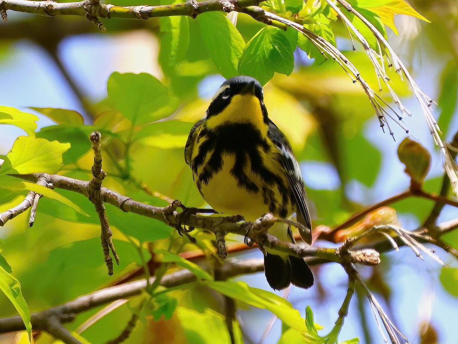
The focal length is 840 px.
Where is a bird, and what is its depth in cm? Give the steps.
Pixel: (252, 172)
Edges: (217, 91), (300, 286)
Apparent span = √((300 - 217)² + (286 - 91)²) = 212 px
Real span ≈ 10.3 cm
Depth = focal length · real span / apparent span = 840 · 10.3 / 212 = 40.8 cm
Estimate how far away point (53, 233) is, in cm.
38.1
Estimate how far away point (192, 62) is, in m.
0.359
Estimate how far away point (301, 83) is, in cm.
42.9
